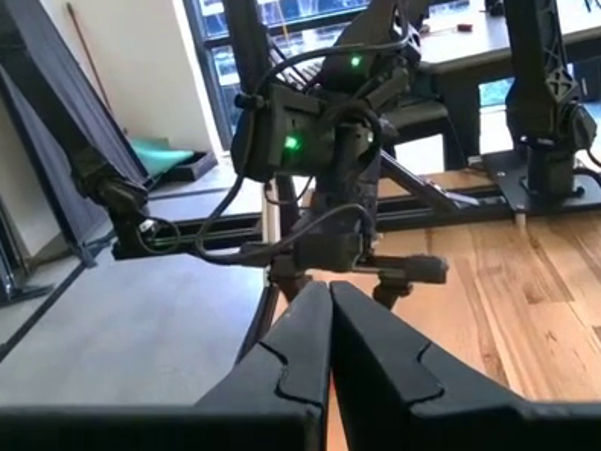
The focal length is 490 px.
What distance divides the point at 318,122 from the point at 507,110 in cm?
32.9

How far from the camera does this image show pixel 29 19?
2628mm

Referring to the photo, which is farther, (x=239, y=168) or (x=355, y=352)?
(x=239, y=168)

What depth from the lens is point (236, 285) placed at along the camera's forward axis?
2.244 metres

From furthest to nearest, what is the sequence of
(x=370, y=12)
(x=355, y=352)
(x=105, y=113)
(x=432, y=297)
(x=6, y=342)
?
(x=105, y=113) > (x=6, y=342) > (x=432, y=297) > (x=370, y=12) > (x=355, y=352)

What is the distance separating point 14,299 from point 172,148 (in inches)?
62.69

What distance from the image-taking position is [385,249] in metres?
0.654

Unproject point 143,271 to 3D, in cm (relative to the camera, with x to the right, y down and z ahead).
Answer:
(-80.6, 23.7, 251.1)

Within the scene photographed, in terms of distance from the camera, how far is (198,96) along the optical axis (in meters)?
3.530

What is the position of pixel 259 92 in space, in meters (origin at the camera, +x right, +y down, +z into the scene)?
(-0.034, -0.109, 0.398)

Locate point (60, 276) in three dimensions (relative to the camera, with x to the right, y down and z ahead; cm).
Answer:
(-130.3, 27.6, 262.4)

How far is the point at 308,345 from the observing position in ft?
0.243

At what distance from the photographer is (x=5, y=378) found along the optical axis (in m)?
1.905

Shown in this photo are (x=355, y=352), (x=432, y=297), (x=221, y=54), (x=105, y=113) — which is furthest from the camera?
(x=221, y=54)

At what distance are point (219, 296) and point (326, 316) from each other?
2146 mm

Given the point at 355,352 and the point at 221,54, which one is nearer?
the point at 355,352

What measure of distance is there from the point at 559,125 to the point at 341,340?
611 millimetres

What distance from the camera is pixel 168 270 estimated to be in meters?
2.483

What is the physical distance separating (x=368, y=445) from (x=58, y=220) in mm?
2988

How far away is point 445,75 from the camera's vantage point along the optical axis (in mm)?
912

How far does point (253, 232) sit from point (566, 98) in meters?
0.446

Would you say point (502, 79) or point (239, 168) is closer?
point (239, 168)

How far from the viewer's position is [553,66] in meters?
0.574
